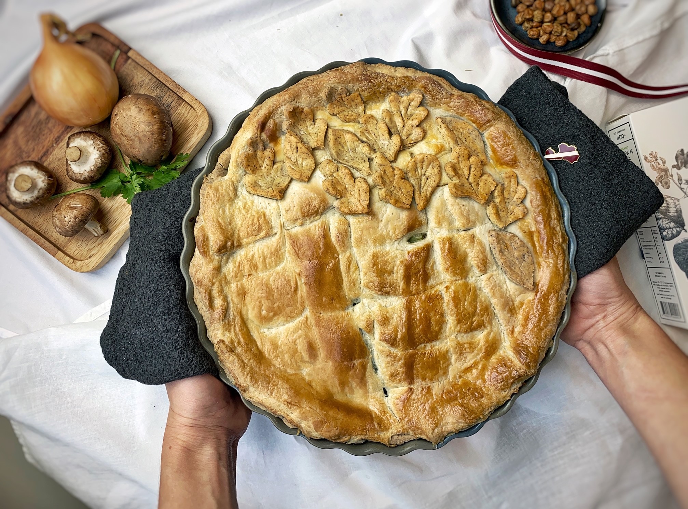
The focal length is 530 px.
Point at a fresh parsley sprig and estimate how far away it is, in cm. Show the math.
Position in the image: (134, 178)
Edges: (50, 197), (188, 162)
Size in the image = sqrt((188 - 50)**2 + (197 - 162)**2) = 142 px
True size ~ 12.6 cm
Distance = focal length * true size / size in the image = 530 * 12.6 / 142 = 47.0 cm
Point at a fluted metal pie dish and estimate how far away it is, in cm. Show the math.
Position in the image: (367, 443)
Edges: (210, 149), (527, 388)
Size in the image = sqrt((527 - 210)**2 + (388 - 149)**2) = 397 px
True size ~ 27.8 cm
Distance = focal length * true size / size in the image = 530 * 27.8 / 397 = 37.1 cm
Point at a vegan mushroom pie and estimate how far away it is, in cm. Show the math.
Position in the image: (380, 255)
Edges: (314, 76), (444, 437)
Size in the image = sqrt((444 - 314)**2 + (437 - 76)**2) = 384 px
True size ~ 26.7 cm
Distance = focal length * true size / size in the image = 530 * 26.7 / 384 = 36.9 cm
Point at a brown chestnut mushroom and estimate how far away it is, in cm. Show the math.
Position in the image: (141, 128)
Edges: (126, 95), (158, 164)
Size in the image = sqrt((158 - 126)**2 + (164 - 95)**2) = 76 px
True size ~ 6.3 cm
Distance = focal length * true size / size in the image = 530 * 6.3 / 76 = 43.9 cm
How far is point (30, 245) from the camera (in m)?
0.496
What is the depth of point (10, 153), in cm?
48.8
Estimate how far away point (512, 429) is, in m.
0.472
